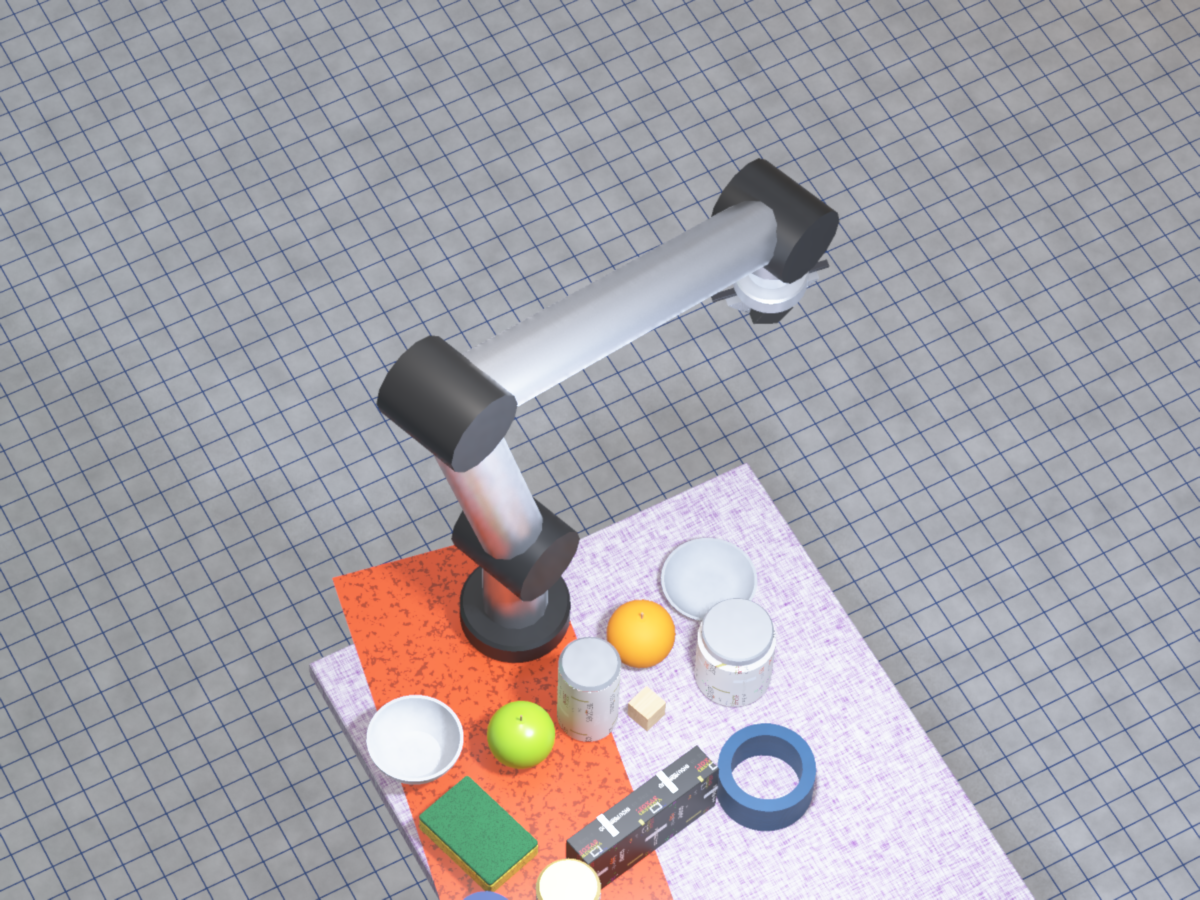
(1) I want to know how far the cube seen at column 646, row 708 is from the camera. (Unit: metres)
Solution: 4.15
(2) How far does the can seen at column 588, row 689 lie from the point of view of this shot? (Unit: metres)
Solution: 4.05
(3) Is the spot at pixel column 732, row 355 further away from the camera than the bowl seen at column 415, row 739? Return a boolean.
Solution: True
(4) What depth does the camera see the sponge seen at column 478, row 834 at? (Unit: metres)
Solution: 4.06
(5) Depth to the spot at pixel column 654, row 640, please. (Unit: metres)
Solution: 4.15
